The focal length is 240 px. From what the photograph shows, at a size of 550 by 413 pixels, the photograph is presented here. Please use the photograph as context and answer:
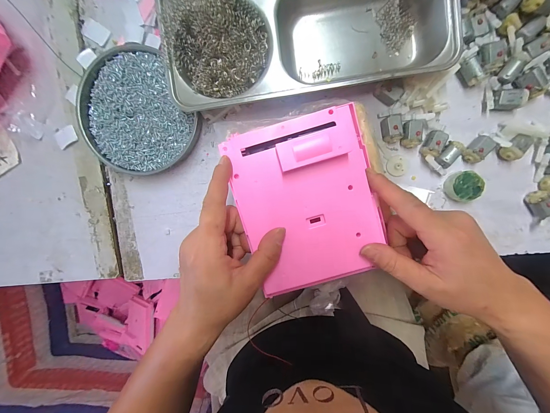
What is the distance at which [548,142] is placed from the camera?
0.253m

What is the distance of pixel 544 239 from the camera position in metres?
0.272

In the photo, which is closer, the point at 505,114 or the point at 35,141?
the point at 505,114

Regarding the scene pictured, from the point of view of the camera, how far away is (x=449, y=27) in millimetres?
222

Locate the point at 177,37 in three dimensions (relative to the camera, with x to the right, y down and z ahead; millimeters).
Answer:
(-97, -167, 234)

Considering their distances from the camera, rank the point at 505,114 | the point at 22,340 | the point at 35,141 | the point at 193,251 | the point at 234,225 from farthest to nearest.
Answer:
the point at 22,340 > the point at 35,141 > the point at 505,114 > the point at 234,225 > the point at 193,251

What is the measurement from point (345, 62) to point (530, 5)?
0.562 ft

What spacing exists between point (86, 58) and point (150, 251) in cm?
24.4

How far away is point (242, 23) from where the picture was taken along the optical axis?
0.233m

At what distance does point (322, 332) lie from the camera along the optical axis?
324 millimetres

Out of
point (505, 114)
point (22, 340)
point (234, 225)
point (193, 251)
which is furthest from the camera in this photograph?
point (22, 340)

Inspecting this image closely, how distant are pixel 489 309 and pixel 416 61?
24.2 cm

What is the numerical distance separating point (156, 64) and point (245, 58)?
10.2 cm

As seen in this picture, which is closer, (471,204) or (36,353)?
(471,204)

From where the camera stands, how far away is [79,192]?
29.8 centimetres

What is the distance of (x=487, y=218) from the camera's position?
10.88 inches

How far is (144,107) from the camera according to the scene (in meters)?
0.273

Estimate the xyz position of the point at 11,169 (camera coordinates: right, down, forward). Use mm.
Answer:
(-329, -47, 296)

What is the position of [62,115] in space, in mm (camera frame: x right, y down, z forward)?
(-257, -110, 287)

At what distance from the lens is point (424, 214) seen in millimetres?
186

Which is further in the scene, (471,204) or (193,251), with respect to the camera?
(471,204)

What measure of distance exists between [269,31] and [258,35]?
0.039ft

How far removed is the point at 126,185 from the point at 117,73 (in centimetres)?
12.8
